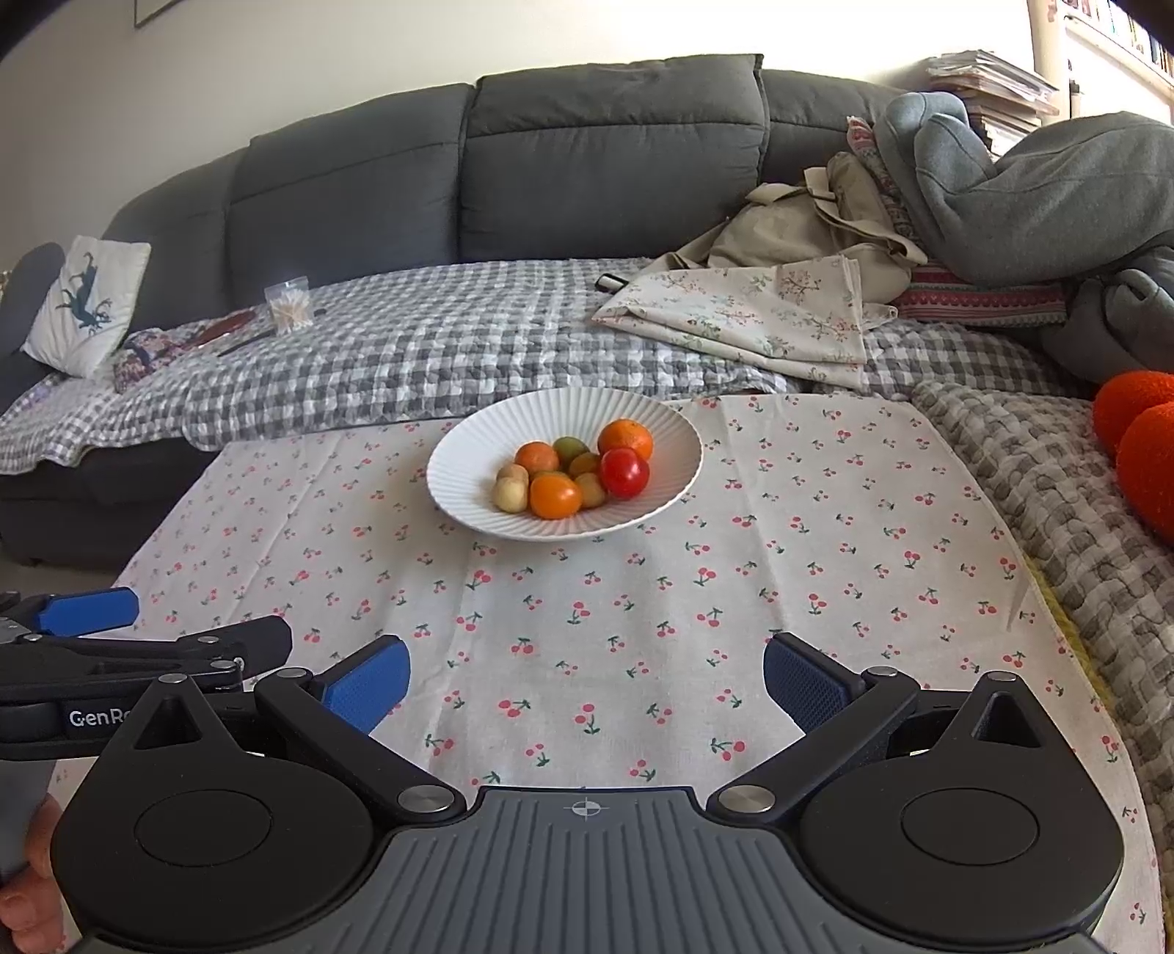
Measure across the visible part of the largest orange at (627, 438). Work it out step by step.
Actual span ≈ 4.1 cm
Opposite edges: (600, 435), (653, 442)
Span in pixels = √((653 − 600)² + (442 − 435)²) = 53 px
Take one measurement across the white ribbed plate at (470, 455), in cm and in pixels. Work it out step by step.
Actual span ≈ 21.3 cm
Opposite edges: (427, 486), (700, 441)
Span in pixels = √((700 − 427)² + (486 − 441)²) = 277 px
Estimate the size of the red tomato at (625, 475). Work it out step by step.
Actual span ≈ 3.7 cm
Opposite edges: (604, 454), (640, 490)
Span in pixels = √((640 − 604)² + (490 − 454)²) = 51 px
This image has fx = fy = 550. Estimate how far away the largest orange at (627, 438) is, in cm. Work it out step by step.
Distance from the camera = focal length × actual span / span in pixels = 550 × 4.1 / 53 = 42.5 cm
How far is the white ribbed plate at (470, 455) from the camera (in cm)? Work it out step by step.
Distance from the camera = focal length × actual span / span in pixels = 550 × 21.3 / 277 = 42.3 cm
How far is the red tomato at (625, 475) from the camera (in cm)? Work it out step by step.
Distance from the camera = focal length × actual span / span in pixels = 550 × 3.7 / 51 = 39.9 cm
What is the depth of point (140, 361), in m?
0.772
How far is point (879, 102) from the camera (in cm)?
77.5
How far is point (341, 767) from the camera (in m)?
0.061
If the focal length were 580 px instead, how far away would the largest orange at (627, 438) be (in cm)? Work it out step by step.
Distance from the camera = focal length × actual span / span in pixels = 580 × 4.1 / 53 = 44.9 cm
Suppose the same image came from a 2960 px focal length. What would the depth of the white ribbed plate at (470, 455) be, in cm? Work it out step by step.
Distance from the camera = focal length × actual span / span in pixels = 2960 × 21.3 / 277 = 227.6 cm
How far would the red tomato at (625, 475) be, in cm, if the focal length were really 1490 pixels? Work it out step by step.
Distance from the camera = focal length × actual span / span in pixels = 1490 × 3.7 / 51 = 108.1 cm
